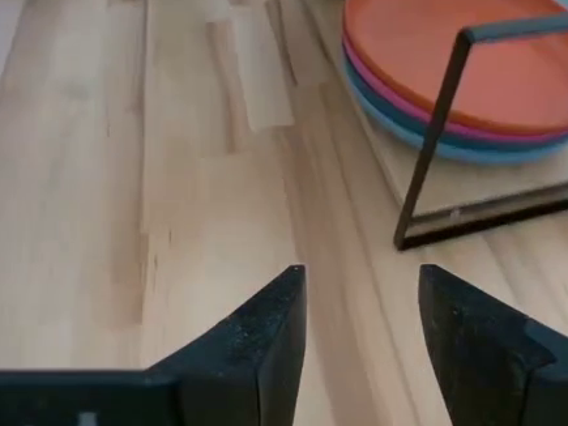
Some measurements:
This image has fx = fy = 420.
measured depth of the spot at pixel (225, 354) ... 6.4 cm
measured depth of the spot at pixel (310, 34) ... 46.6 cm
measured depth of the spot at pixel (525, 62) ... 31.5 cm
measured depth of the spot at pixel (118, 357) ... 28.5 cm
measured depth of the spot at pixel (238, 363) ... 6.1 cm
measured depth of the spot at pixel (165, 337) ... 29.0 cm
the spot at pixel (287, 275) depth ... 9.9 cm
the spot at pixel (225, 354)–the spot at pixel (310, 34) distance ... 45.9 cm
